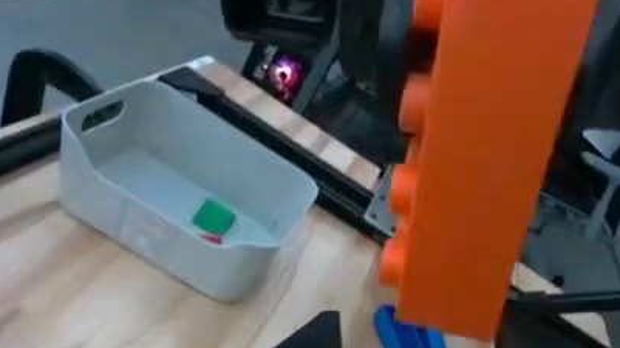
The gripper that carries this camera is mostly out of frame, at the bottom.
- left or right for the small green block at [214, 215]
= left
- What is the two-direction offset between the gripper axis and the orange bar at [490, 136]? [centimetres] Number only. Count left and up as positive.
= [-1.0, 4.4]
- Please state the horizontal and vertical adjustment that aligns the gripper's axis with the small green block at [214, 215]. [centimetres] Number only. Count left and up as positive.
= [16.5, -8.1]
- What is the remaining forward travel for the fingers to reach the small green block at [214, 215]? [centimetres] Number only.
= 37.3
